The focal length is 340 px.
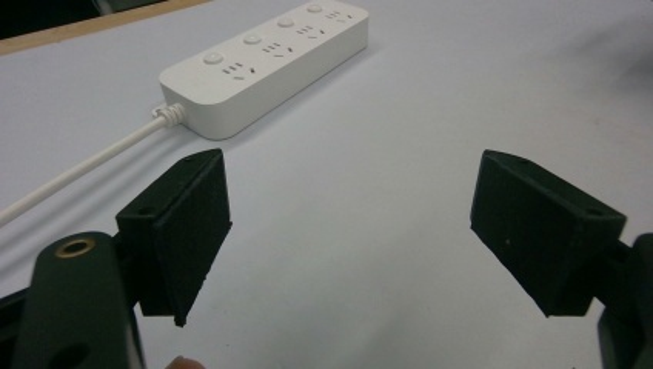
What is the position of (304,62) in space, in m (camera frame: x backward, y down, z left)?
(-0.274, -0.101, 0.018)

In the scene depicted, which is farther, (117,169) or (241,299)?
(117,169)

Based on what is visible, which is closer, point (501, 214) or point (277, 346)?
point (501, 214)

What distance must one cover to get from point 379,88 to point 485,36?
0.16m

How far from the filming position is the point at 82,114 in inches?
10.54

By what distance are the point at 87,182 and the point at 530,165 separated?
0.824 ft

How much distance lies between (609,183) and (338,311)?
0.20 metres

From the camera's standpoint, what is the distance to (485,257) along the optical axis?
18.1cm

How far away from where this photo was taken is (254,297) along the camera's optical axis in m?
0.17

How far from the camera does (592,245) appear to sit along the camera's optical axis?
71 millimetres

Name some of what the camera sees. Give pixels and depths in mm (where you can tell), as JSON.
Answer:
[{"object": "strip", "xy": [264, 65], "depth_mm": 256}, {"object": "cord", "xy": [79, 172]}]

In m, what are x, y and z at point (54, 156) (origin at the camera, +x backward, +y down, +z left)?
(-0.236, -0.020, 0.194)

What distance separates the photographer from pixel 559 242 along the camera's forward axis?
74 millimetres

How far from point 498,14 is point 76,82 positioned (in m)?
0.46

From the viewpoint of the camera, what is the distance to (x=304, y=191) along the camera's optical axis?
0.21 m

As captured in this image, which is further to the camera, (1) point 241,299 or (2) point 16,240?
(2) point 16,240

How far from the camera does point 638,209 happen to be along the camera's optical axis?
0.660ft

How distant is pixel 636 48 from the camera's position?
1.116 feet
